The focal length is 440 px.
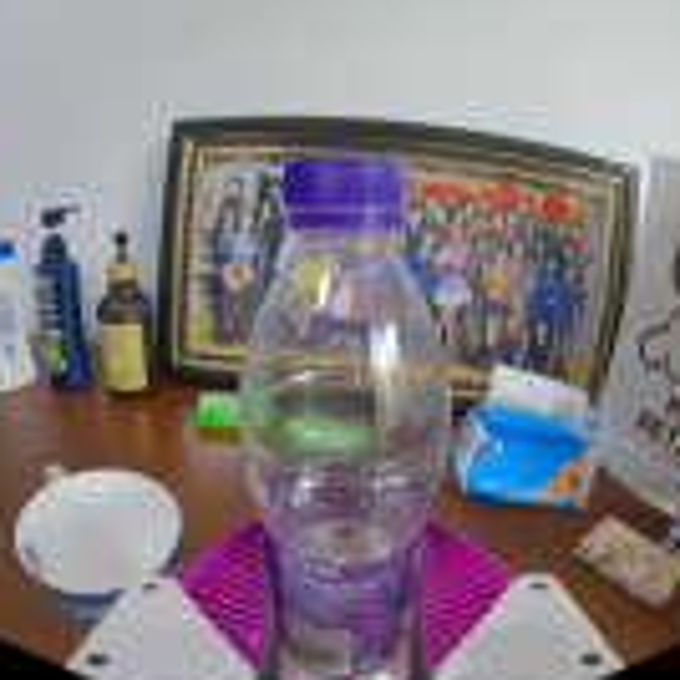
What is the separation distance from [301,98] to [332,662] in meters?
0.593

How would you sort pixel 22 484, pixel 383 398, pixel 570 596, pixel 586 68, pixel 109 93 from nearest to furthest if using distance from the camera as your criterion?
pixel 383 398 → pixel 570 596 → pixel 22 484 → pixel 586 68 → pixel 109 93

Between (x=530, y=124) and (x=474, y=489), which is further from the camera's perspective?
(x=530, y=124)

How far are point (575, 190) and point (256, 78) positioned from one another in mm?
446

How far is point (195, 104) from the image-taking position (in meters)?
0.539

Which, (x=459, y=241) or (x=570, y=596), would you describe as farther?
(x=459, y=241)

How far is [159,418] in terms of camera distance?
480 millimetres

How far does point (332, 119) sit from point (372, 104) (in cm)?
8.7

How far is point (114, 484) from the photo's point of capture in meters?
0.216

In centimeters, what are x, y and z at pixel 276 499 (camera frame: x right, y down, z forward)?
(-1.5, 3.8, 10.0)

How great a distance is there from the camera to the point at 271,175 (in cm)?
51.9

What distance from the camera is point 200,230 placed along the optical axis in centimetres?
53.6

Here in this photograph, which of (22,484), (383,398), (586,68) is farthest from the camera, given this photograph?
(586,68)

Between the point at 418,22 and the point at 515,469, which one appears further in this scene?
the point at 418,22

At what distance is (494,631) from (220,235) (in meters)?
0.533

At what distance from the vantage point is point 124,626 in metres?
0.070

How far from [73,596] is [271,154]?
506 millimetres

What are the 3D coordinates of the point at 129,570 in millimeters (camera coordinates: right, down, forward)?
(-116, 126, 198)

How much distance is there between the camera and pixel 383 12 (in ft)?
1.551

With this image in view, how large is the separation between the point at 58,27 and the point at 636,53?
37.09 inches

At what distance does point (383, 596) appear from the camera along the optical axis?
110 millimetres

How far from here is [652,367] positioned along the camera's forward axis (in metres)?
0.368

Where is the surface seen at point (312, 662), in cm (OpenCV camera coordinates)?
(-1.1, 11.5, 12.7)
